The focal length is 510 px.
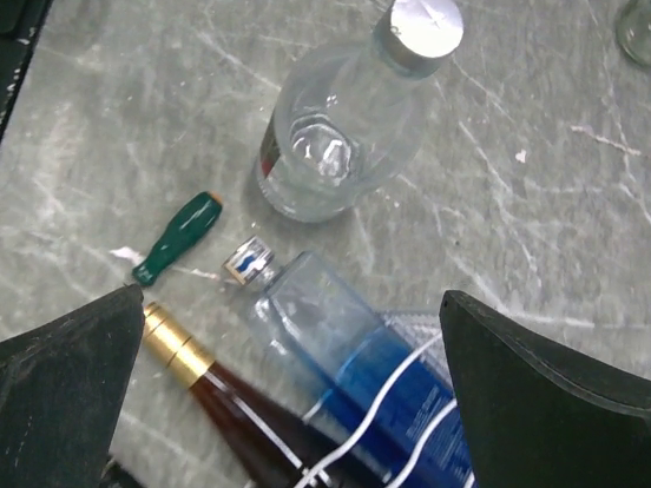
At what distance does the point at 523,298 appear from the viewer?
1.551ft

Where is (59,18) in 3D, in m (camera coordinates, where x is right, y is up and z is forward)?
(-0.217, 0.185, 0.405)

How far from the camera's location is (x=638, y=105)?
0.53 m

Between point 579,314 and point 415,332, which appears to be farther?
point 579,314

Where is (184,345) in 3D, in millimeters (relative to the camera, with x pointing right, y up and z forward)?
(-100, -72, 360)

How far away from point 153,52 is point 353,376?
1.005ft

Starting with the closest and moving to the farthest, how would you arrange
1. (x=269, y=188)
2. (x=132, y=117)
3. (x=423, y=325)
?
(x=269, y=188)
(x=132, y=117)
(x=423, y=325)

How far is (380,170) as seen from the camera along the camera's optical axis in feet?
0.98

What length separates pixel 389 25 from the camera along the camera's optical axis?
0.672 ft

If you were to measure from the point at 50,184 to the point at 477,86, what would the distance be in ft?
1.26

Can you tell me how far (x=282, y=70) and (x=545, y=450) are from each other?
0.41m

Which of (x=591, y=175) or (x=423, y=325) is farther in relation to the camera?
(x=591, y=175)

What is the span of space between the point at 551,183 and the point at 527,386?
1.478 ft

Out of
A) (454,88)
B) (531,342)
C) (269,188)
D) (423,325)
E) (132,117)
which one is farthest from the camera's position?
(454,88)

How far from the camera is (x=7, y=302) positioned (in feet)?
1.23

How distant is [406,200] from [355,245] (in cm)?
6.3

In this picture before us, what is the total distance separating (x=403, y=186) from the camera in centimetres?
45.7

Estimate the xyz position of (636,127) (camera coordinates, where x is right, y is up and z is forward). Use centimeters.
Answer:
(31.5, 11.8, 52.3)

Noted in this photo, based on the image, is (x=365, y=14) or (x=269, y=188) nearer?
(x=269, y=188)

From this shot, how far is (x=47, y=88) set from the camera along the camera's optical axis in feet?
1.30

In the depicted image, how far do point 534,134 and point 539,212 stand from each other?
0.08 m

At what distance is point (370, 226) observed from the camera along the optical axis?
446mm

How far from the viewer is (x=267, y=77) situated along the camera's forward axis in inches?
17.29
